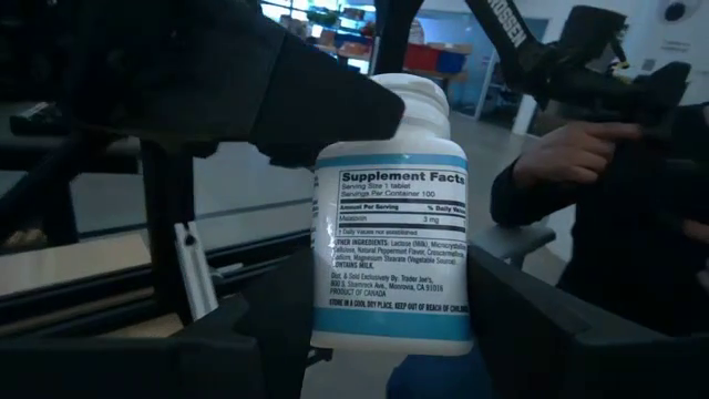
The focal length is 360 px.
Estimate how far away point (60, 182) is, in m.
0.26
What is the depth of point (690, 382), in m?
0.04
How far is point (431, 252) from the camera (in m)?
0.10
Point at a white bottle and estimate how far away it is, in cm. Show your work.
Pixel: (390, 201)
Edge pixels: (391, 350), (394, 74)
Apparent span = sqrt((394 - 391)^2 + (350 - 74)^2) = 276 px
Physical span: about 8.2 cm
Depth = focal length * physical span / apparent span = 360 * 8.2 / 276 = 10.7 cm
